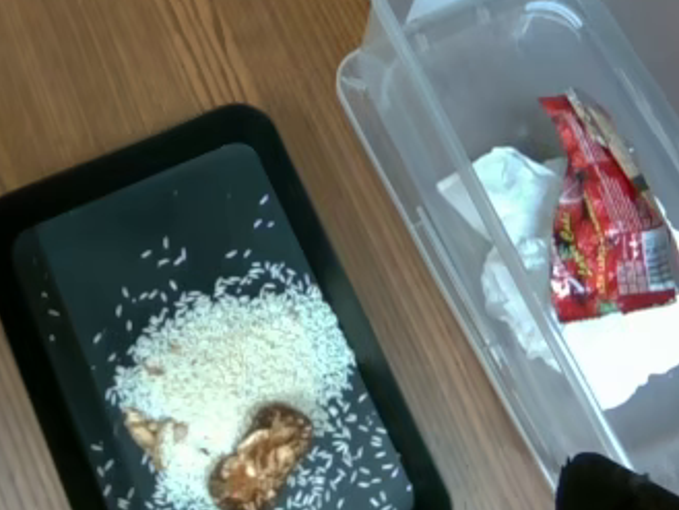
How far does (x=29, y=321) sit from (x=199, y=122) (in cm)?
16.0

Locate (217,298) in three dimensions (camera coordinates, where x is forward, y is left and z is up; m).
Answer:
(0.403, 0.075, -0.026)

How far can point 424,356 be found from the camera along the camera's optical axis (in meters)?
0.420

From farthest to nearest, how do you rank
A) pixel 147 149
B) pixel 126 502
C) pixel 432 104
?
pixel 147 149 > pixel 126 502 > pixel 432 104

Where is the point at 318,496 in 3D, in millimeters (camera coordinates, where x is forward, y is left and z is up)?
(392, 13, -140)

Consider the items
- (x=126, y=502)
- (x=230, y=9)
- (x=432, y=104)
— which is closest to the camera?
(x=432, y=104)

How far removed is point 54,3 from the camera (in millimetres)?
423

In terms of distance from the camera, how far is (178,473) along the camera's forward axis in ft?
1.244

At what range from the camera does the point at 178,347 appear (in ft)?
1.291

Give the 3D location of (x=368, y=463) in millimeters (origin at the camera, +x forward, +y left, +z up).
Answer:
(401, -15, -122)

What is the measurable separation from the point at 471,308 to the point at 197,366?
171mm

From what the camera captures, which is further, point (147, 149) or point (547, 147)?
point (547, 147)

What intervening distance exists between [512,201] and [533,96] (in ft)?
0.290

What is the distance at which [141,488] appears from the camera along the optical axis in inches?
14.79

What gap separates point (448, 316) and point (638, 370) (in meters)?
0.110

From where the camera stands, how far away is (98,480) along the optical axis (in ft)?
1.222

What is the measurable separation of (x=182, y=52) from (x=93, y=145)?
0.086 metres

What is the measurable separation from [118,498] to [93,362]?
0.079 metres

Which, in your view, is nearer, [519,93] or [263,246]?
[263,246]

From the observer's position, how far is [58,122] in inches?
16.07

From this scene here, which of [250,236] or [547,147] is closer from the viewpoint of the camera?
[250,236]

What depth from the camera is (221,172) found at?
1.371 feet

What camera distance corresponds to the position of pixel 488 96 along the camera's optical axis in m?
0.458
